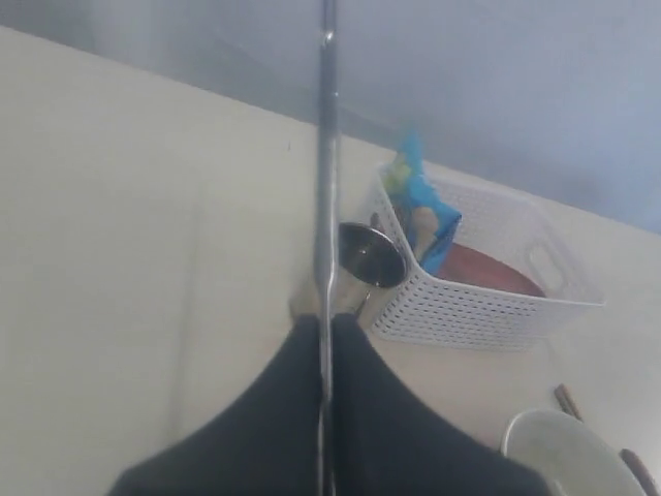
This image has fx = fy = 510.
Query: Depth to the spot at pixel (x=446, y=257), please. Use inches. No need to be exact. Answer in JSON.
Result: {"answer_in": 20}
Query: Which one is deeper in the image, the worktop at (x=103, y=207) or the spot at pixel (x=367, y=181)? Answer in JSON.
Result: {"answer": "spot at pixel (x=367, y=181)"}
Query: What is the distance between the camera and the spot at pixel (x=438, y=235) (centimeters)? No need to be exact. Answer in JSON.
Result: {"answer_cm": 42}
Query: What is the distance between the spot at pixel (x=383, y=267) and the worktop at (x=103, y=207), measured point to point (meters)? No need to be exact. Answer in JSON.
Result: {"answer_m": 0.23}
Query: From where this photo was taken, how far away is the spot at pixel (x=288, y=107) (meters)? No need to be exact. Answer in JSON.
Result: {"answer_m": 0.75}
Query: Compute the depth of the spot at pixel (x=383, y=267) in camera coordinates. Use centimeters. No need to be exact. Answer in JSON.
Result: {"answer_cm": 40}
